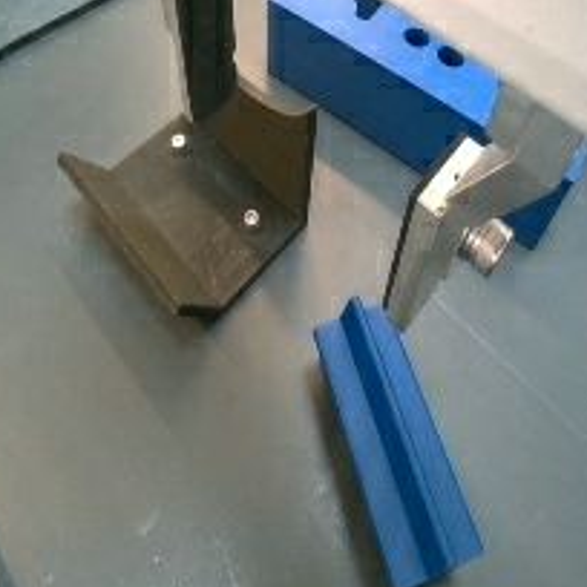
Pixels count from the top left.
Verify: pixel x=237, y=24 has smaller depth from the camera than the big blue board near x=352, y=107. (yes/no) No
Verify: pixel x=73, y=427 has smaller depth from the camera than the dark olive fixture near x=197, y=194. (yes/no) Yes
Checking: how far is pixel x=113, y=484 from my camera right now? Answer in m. Approximately 0.226 m
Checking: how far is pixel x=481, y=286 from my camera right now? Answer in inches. Approximately 11.3 in
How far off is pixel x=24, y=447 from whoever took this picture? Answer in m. Approximately 0.231 m
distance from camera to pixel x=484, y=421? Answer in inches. Approximately 9.9 in
